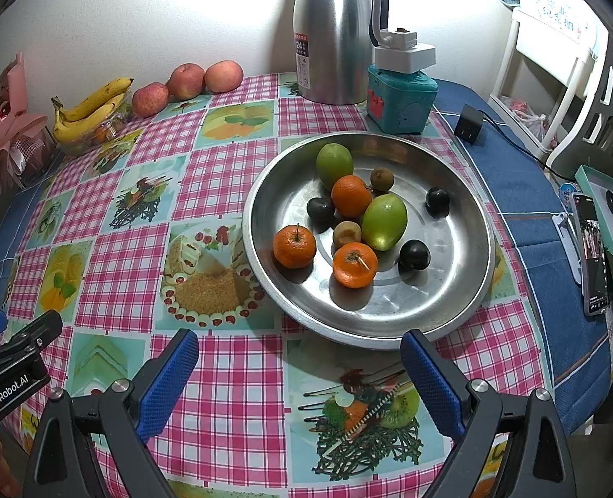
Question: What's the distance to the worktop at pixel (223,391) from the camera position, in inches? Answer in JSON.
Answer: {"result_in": 6.7}

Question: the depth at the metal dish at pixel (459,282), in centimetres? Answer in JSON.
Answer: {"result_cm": 20.2}

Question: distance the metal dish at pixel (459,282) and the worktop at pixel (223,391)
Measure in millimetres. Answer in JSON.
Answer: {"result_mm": 219}

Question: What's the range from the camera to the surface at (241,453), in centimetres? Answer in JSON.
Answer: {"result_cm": 14.0}

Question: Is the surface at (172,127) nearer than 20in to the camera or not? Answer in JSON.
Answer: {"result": true}

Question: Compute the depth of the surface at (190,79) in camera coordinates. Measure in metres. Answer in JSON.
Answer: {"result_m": 0.376}

